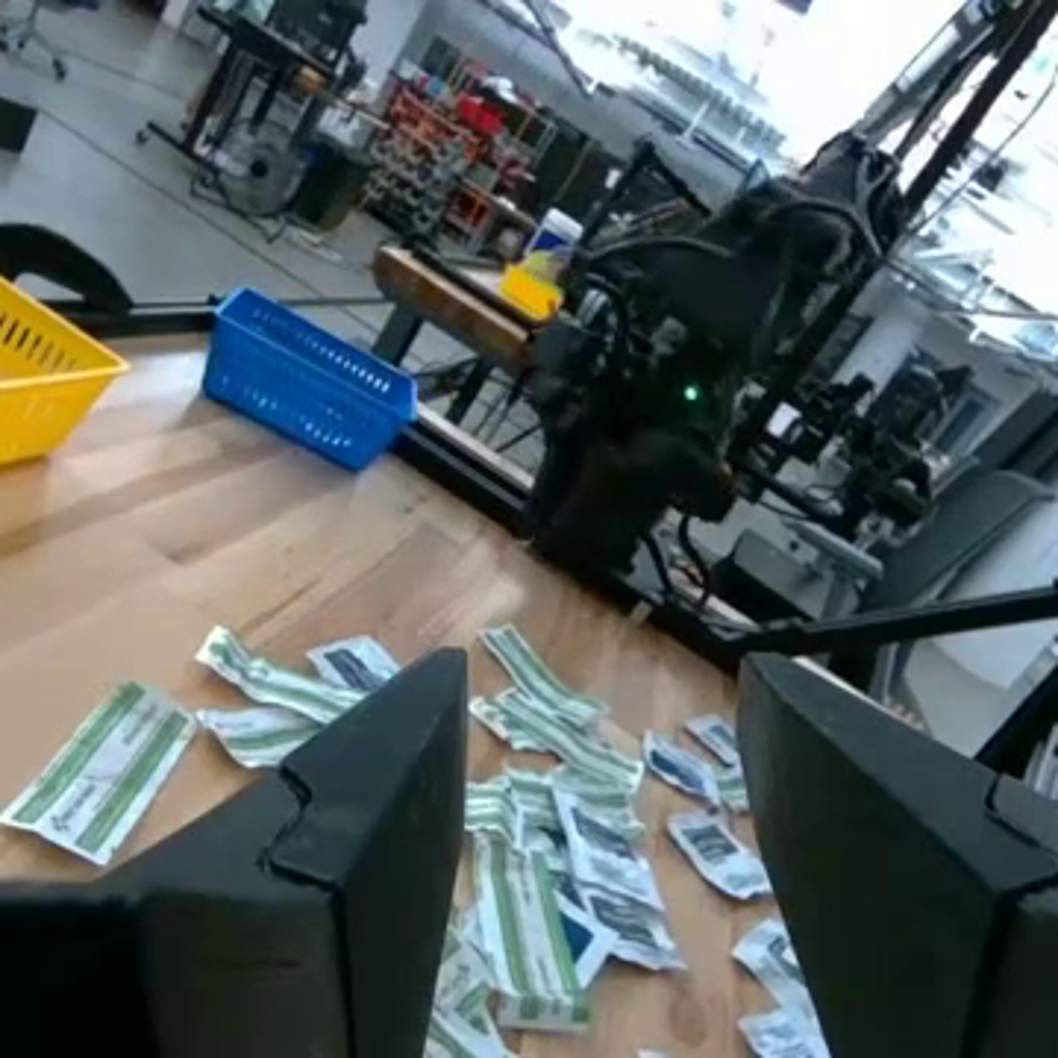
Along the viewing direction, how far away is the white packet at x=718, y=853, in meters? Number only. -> 0.495
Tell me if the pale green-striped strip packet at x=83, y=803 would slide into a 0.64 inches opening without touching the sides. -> No
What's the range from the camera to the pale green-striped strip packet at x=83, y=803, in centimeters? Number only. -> 30.2
